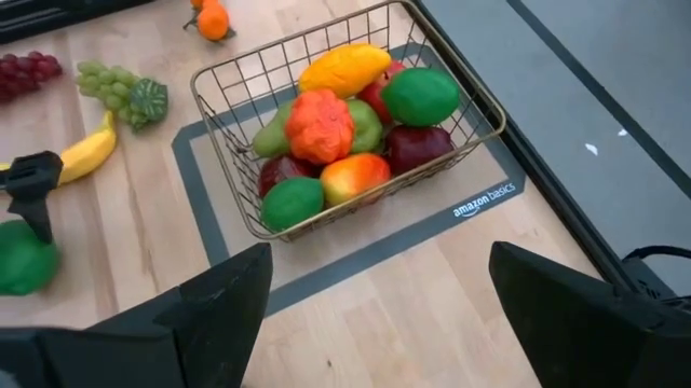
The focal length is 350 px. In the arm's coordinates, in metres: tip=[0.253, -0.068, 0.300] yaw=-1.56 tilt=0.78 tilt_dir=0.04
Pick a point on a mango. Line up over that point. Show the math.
Mango: at (346, 67)
Going straight down, the gripper lands at: (363, 325)
Offset right in the image ≈ -0.018 m
Offset up in the image ≈ 0.268 m
Image right, in the arm's axes = (cos(yaw), sin(yaw)) = (cos(-1.56), sin(-1.56)) = (0.011, -1.000)
Image up, in the arm's axes = (-sin(yaw), cos(yaw)) = (1.000, 0.011)
Move = offset right * image right + offset up * image up = -0.018 * (0.011, -1.000) + 0.268 * (1.000, 0.011) = (0.268, 0.021) m
Target = tip + move = (0.253, -0.068) + (0.268, 0.021) = (0.521, -0.047) m
Distance to move = sqrt(0.268^2 + 0.021^2) = 0.269 m
Lined up before the move (within 0.02 m)? 0.269 >= 0.02, so no
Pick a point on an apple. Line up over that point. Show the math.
Apple: at (420, 146)
Going straight down, the gripper lands at: (363, 325)
Offset right in the image ≈ 0.069 m
Offset up in the image ≈ 0.198 m
Image right, in the arm's axes = (cos(yaw), sin(yaw)) = (cos(-1.56), sin(-1.56)) = (0.011, -1.000)
Image up, in the arm's axes = (-sin(yaw), cos(yaw)) = (1.000, 0.011)
Move = offset right * image right + offset up * image up = 0.069 * (0.011, -1.000) + 0.198 * (1.000, 0.011) = (0.199, -0.067) m
Target = tip + move = (0.253, -0.068) + (0.199, -0.067) = (0.452, -0.135) m
Distance to move = sqrt(0.199^2 + (-0.067)^2) = 0.210 m
Lined up before the move (within 0.02 m)? 0.210 >= 0.02, so no
